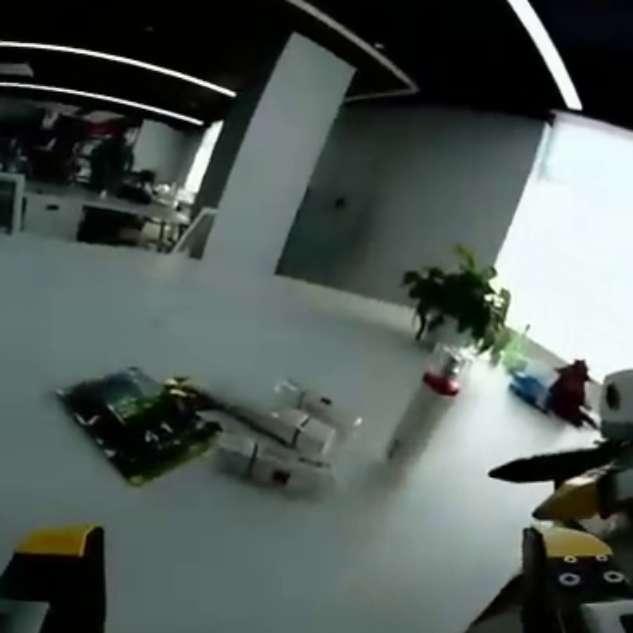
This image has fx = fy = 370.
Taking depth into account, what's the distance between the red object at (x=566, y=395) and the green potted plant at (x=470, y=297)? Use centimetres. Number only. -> 49.2
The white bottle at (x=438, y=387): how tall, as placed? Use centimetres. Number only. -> 15.8
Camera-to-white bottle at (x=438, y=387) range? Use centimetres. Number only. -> 37.9
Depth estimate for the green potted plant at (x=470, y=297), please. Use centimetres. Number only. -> 102.9
